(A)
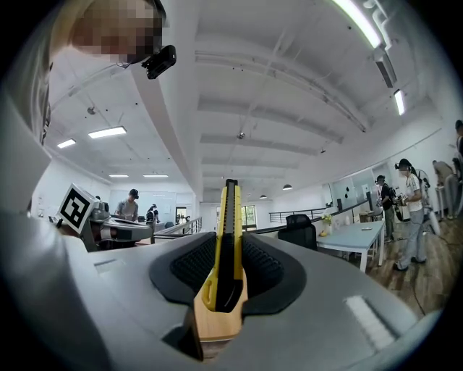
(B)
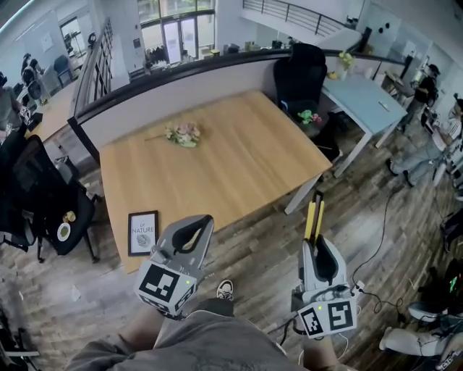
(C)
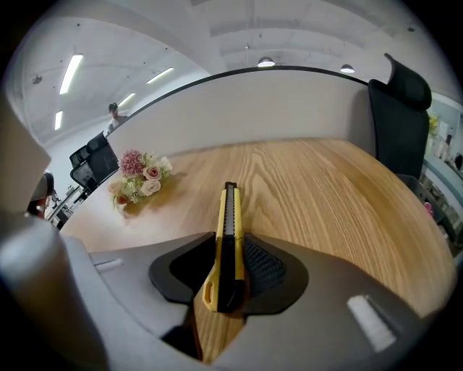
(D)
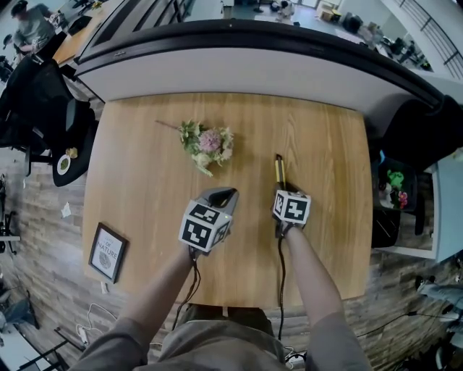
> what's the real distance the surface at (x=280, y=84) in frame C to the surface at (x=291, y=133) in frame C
The vector from the surface at (x=280, y=84) in frame C to the surface at (x=291, y=133) in frame C has a length of 0.17m.
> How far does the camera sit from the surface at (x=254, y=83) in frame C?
The z-distance from the camera to the surface at (x=254, y=83) in frame C is 0.28m.
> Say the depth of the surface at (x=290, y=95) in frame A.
The estimated depth of the surface at (x=290, y=95) in frame A from the camera is 2.02m.
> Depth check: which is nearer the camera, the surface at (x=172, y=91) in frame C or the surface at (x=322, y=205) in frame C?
Of the surface at (x=322, y=205) in frame C and the surface at (x=172, y=91) in frame C, the one nearer the lens is the surface at (x=322, y=205) in frame C.
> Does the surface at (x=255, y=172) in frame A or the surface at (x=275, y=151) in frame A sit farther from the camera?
Checking the surface at (x=255, y=172) in frame A against the surface at (x=275, y=151) in frame A, the farther from the camera turns out to be the surface at (x=255, y=172) in frame A.
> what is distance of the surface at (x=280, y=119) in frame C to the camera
Seen from the camera, the surface at (x=280, y=119) in frame C lies at a depth of 0.33m.
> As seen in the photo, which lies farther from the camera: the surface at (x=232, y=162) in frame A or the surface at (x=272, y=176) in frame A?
Between the surface at (x=232, y=162) in frame A and the surface at (x=272, y=176) in frame A, the object deeper in the scene is the surface at (x=272, y=176) in frame A.
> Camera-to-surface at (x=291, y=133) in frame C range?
Along the camera's viewing axis, the surface at (x=291, y=133) in frame C is 0.35m out.
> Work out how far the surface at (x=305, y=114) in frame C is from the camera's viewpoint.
The distance from the camera to the surface at (x=305, y=114) in frame C is 0.30m.
